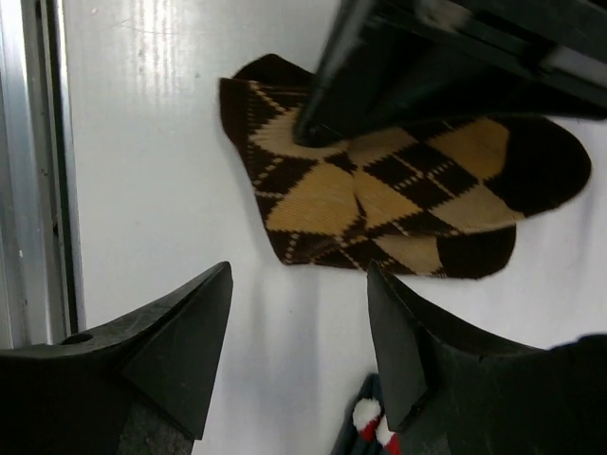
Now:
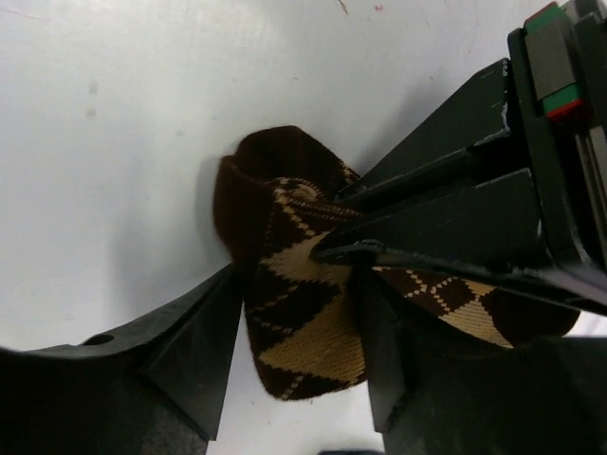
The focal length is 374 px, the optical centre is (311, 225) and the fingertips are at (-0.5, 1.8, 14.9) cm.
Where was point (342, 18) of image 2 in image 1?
out of view
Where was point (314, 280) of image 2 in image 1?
[297, 156]
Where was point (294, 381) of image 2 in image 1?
[292, 239]
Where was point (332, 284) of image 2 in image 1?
[312, 160]
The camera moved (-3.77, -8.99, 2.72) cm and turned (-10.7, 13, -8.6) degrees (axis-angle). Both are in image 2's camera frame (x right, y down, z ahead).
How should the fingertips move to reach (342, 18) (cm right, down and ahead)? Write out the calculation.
In image 1: out of view, so can't triangulate
Estimated depth: about 13.2 cm
Right of the camera = (x - centre x) * depth / focal length = (342 - 311) * 13.2 / 374 = 1.1 cm
Down from the camera = (y - centre y) * depth / focal length = (18 - 225) * 13.2 / 374 = -7.3 cm
Offset = (right, down, depth) - fingertips = (1.1, -7.3, 13.2) - (-0.5, 1.8, 14.9) = (1.6, -9.1, -1.7) cm
If I closed now, would that point be between the fingertips? no
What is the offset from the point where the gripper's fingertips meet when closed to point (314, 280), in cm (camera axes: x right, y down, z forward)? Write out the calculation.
In image 1: (297, 156)
Lens distortion: small
With the camera's turn undone = (297, 156) rotated by (10.7, -13, 8.6) degrees = (224, 68)
Parallax in y = 68 - 280 = -212 px
Pixels from centre = 68 - 225 = -157 px
Depth = (focal length * move down - pixels from centre * move ahead) / parallax = (374 * (-8.99) - (-157) * 2.72) / (-212) = (-3362.26 - (-427.04)) / (-212) = -2935.22 / (-212) = 13.8 cm
Right of the camera = (x - centre x) * depth / focal length = (314 - 311) * 13.8 / 374 = 0.1 cm
Down from the camera = (y - centre y) * depth / focal length = (280 - 225) * 13.8 / 374 = 2.0 cm
Offset = (right, down, depth) - fingertips = (0.1, 2.0, 13.8) - (-0.5, 1.8, 14.9) = (0.6, 0.2, -1.1) cm
If I closed now, would that point be between the fingertips? yes
